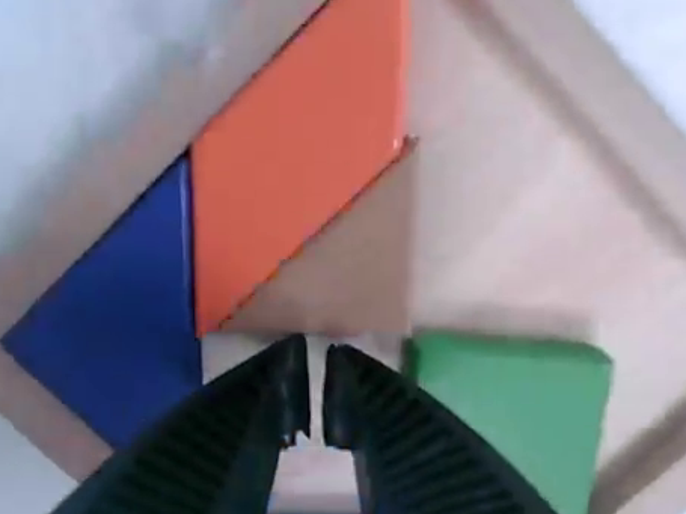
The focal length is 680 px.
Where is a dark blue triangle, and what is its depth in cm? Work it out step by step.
Location: (118, 327)
Edge pixels: (90, 248), (201, 358)
Span in the image = √((201 − 90)² + (358 − 248)²) = 156 px
Actual span ≈ 2.8 cm
Depth = focal length × actual span ÷ span in the image = 680 × 2.8 ÷ 156 = 12.2 cm
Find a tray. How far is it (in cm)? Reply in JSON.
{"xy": [629, 116], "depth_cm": 11.6}
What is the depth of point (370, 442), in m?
0.099
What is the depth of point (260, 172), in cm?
11.6
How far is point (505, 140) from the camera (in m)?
0.119
